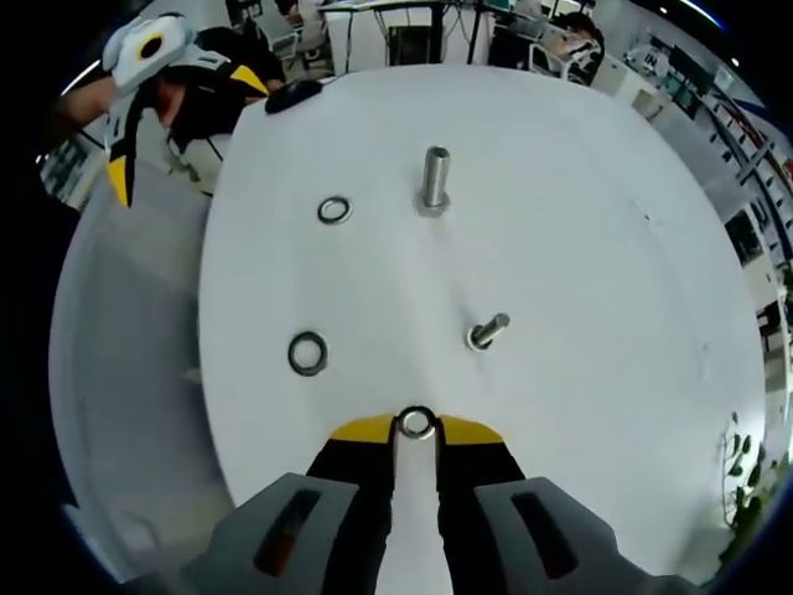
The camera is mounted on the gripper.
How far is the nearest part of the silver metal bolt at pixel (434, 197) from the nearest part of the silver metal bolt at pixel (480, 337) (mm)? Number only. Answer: 107
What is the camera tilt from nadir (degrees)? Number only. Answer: 21
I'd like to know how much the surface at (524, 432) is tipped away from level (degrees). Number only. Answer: 0
